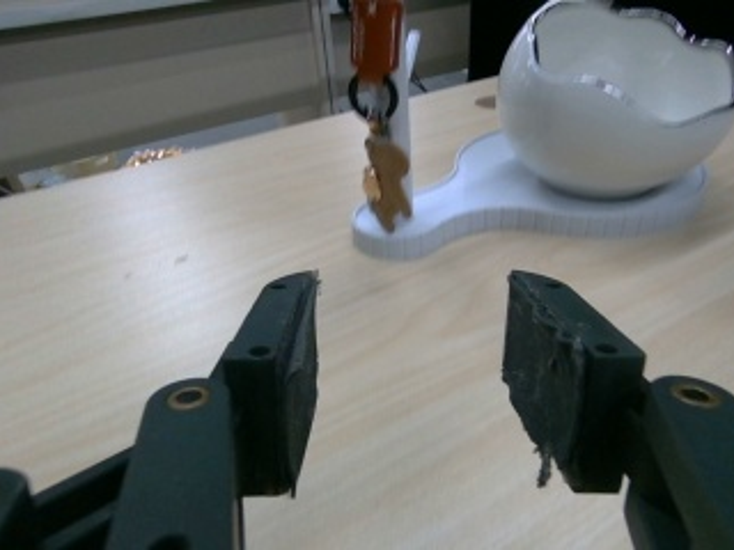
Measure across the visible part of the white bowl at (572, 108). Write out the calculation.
Physical size ≈ 12.6 cm
Opposite edges: (499, 86), (733, 119)
Size in the image = √((733 − 499)² + (119 − 86)²) = 236 px
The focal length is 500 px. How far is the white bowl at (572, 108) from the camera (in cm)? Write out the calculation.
Distance from the camera = focal length × physical size / size in the image = 500 × 12.6 / 236 = 26.7 cm
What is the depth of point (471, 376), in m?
0.216
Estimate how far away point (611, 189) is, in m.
0.292
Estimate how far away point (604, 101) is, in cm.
25.2
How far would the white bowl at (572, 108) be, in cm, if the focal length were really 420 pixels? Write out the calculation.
Distance from the camera = focal length × physical size / size in the image = 420 × 12.6 / 236 = 22.4 cm
